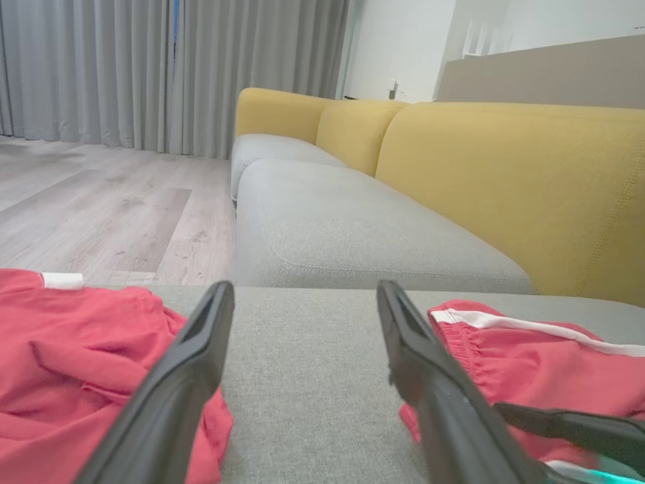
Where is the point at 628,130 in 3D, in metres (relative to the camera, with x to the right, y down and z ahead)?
(0.559, -0.204, 0.682)

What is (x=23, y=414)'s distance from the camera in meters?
0.159

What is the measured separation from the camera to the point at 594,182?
705 millimetres

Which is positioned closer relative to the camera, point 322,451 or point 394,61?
point 322,451

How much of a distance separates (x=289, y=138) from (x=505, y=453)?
2.682 m

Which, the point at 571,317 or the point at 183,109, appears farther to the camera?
the point at 183,109

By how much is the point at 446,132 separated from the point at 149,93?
2894 millimetres

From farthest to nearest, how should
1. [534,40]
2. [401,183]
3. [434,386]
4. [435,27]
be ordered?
[435,27] → [534,40] → [401,183] → [434,386]

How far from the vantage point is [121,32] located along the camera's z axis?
9.680 ft

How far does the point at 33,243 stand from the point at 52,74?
252.2 centimetres

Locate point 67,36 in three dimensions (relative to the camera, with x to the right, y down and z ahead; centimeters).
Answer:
(-207.3, -167.4, 285.4)

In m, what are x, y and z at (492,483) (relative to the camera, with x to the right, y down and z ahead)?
(0.028, 0.040, 0.058)

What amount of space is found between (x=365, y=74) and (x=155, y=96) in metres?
1.834

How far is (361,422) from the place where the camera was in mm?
236

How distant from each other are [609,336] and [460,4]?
5.897 ft

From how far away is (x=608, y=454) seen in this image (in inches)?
7.19

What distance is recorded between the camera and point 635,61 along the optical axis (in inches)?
37.88

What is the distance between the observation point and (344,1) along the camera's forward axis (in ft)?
10.811

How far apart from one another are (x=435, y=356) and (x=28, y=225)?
1.728 m

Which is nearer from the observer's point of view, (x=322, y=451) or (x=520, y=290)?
(x=322, y=451)

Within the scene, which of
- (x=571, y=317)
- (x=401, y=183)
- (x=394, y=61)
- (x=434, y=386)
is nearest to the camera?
(x=434, y=386)

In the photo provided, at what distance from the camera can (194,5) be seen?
302.9cm

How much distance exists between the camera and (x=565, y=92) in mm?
1159
